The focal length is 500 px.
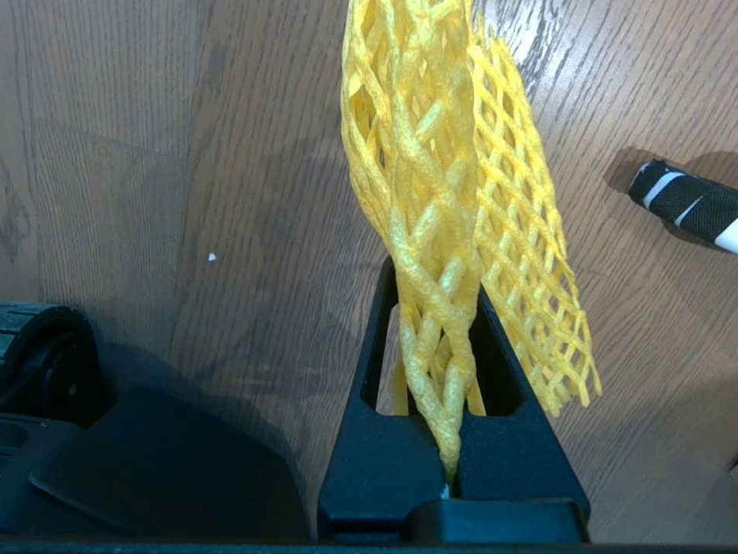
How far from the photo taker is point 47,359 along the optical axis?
0.440 meters

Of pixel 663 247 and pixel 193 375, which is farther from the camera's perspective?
pixel 193 375

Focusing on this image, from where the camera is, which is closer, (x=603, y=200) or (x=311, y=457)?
(x=603, y=200)

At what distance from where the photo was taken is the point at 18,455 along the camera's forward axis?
1.005 feet

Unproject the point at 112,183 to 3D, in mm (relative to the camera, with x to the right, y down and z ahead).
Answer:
(-221, -81, 430)

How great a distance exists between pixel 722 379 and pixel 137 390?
1.902 ft

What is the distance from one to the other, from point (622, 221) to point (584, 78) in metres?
0.123

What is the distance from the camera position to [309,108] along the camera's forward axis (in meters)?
0.387

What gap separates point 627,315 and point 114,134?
1.560ft

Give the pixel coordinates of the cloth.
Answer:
[452,193]

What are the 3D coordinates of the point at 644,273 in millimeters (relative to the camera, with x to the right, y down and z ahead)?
(245, -3, 427)

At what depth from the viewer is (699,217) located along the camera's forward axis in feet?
1.012

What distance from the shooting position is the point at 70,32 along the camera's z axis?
0.376 m

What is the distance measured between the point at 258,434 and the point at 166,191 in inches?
10.96

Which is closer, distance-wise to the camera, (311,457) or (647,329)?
(647,329)

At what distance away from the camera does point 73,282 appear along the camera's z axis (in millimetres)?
479

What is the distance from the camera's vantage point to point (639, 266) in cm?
42.4

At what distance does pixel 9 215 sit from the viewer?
452mm
